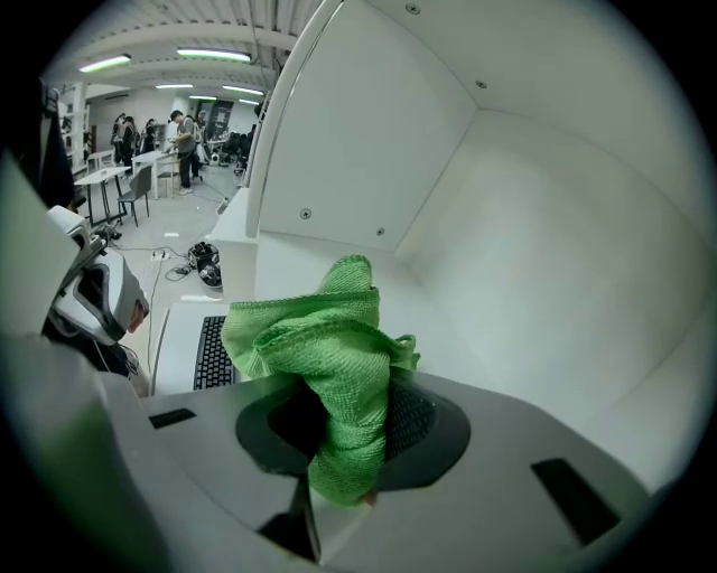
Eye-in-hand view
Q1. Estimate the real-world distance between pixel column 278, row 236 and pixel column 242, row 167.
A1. 469.1 centimeters

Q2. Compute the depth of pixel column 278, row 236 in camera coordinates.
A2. It's 20.4 centimeters away.

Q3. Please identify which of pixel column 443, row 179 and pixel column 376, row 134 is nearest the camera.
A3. Pixel column 376, row 134 is in front.

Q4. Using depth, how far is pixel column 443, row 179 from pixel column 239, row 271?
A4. ~128.6 centimeters

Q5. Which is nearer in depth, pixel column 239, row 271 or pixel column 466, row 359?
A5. pixel column 466, row 359

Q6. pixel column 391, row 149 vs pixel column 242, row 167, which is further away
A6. Pixel column 242, row 167 is the farther one.

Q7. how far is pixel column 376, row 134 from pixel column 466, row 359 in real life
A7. 31.6 centimeters or so.

